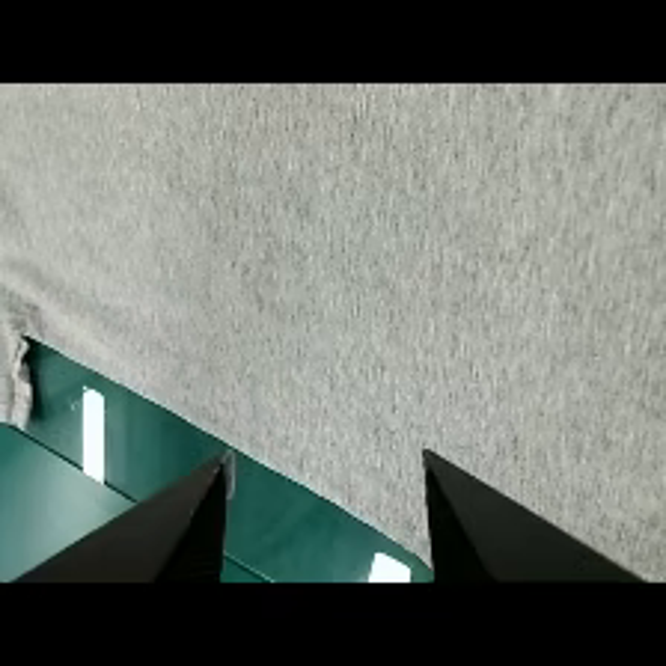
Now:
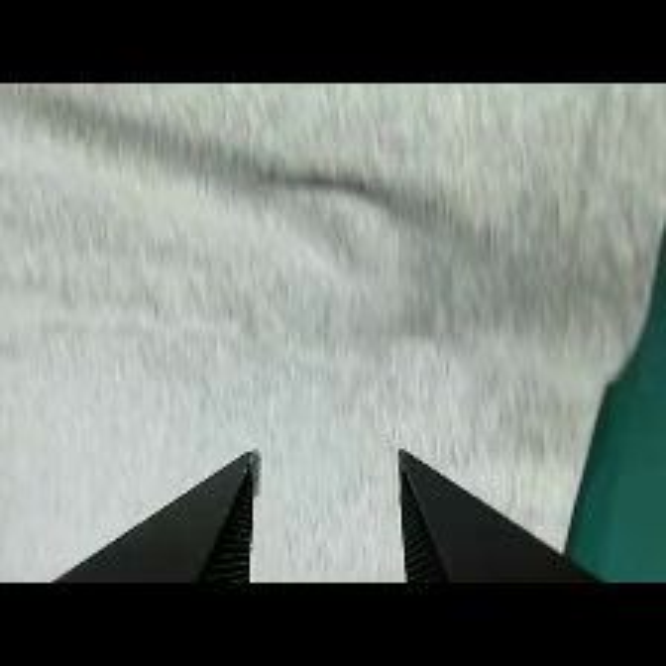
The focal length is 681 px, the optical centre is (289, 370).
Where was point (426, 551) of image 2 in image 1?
on the gripper
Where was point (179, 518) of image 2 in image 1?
on the gripper
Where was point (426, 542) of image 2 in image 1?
on the gripper
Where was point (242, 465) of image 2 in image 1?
on the gripper
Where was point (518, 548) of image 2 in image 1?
on the gripper
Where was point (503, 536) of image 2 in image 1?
on the gripper
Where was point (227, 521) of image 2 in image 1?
on the gripper
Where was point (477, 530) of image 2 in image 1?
on the gripper
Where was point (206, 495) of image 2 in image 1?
on the gripper
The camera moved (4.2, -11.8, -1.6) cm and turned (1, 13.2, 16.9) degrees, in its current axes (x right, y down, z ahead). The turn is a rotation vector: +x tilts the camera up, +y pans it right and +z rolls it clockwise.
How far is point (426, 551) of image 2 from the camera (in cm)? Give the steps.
Same point in image 1: it moves with the camera, so can't triangulate
Depth ≈ 13.4 cm
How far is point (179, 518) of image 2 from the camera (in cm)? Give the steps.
Same point in image 1: it moves with the camera, so can't triangulate
Depth ≈ 12.8 cm
